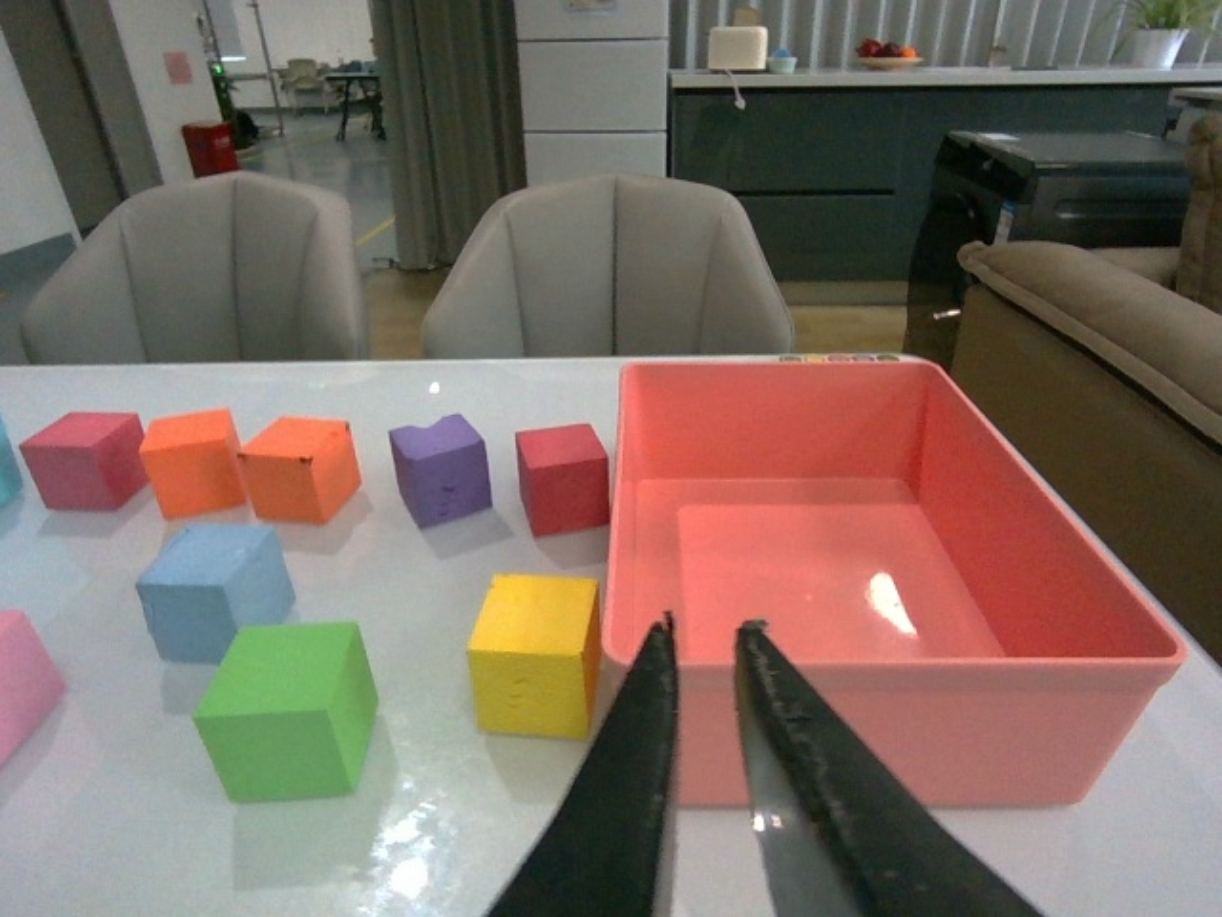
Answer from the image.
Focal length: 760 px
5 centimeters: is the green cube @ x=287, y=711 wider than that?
Yes.
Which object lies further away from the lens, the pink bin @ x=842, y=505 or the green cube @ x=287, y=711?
The pink bin.
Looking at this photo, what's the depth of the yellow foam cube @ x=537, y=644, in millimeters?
About 384 millimeters.
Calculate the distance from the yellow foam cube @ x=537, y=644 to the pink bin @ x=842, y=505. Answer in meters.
About 0.315 meters.
